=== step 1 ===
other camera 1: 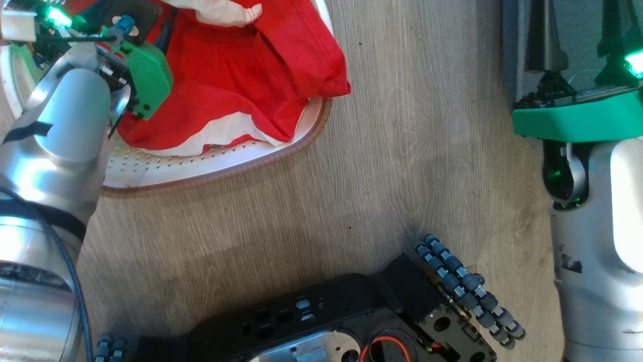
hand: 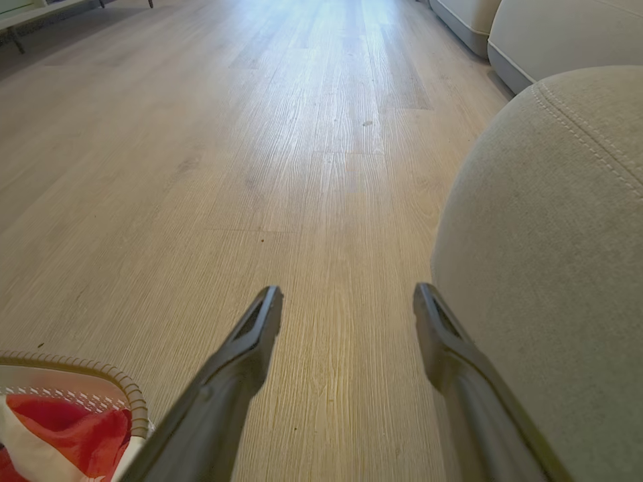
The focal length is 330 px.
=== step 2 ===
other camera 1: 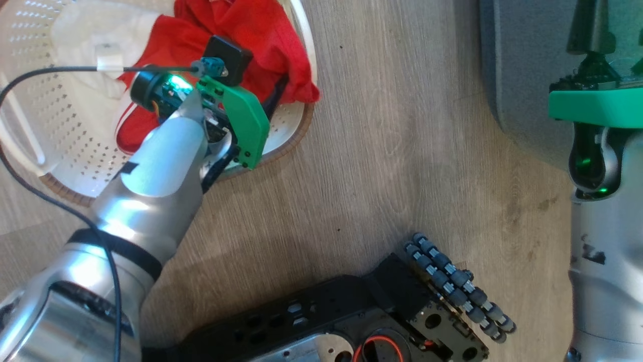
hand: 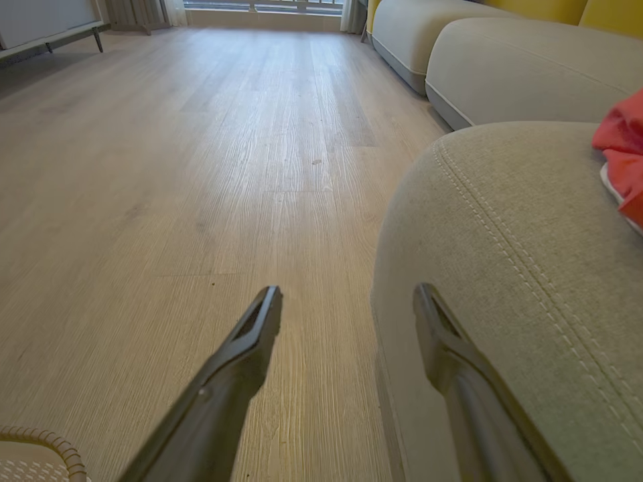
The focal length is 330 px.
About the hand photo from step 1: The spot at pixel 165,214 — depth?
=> The spot at pixel 165,214 sits about 67 centimeters away.
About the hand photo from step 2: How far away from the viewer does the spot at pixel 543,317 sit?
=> Its depth is about 14 centimeters.
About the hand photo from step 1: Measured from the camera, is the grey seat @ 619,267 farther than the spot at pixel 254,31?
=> no
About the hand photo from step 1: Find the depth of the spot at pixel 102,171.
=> Close to 78 centimeters.
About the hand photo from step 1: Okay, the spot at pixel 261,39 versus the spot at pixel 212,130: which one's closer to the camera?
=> That's the spot at pixel 212,130.
